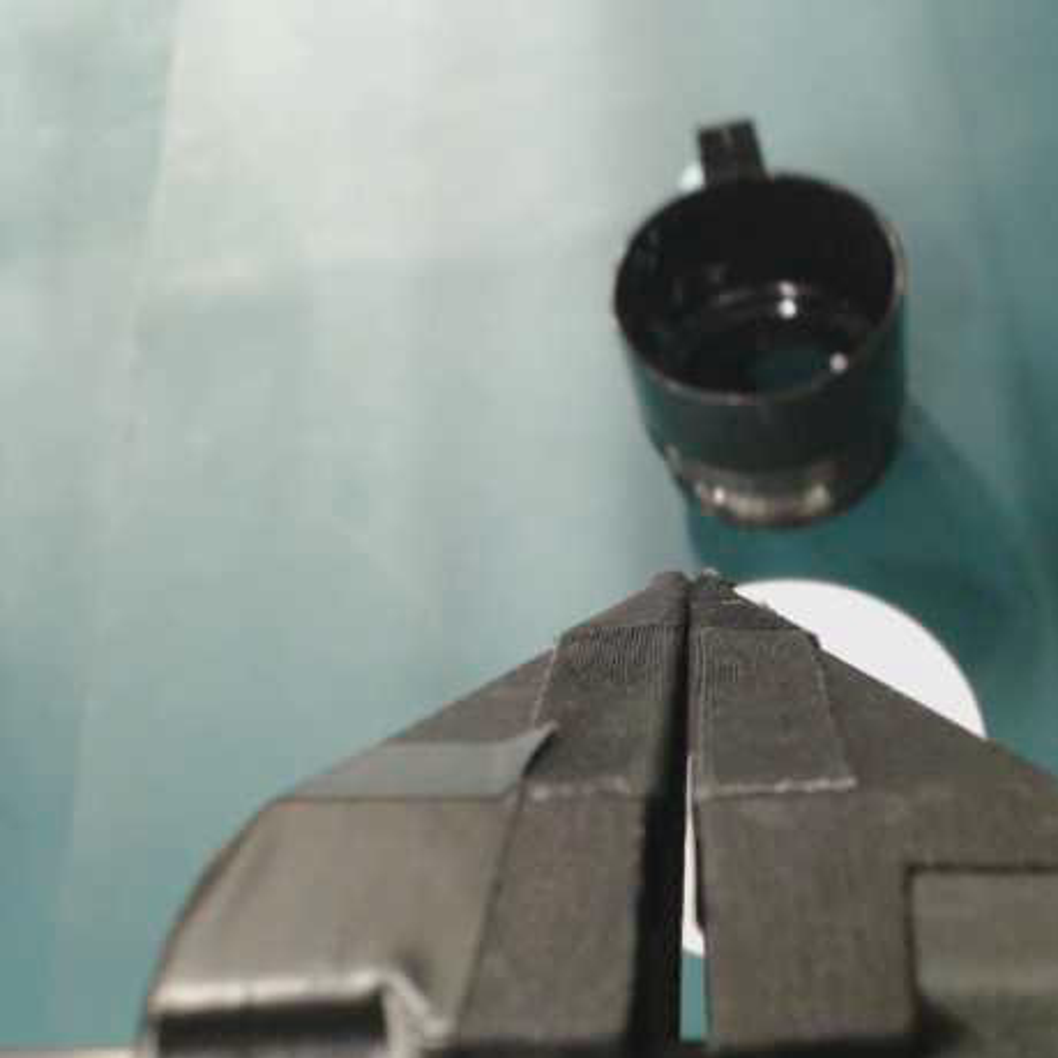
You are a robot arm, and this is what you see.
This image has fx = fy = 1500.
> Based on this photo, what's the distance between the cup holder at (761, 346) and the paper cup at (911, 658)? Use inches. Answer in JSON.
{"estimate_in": 5.7}
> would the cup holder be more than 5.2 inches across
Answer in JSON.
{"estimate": false}
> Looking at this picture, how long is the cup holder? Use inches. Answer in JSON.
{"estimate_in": 4.1}
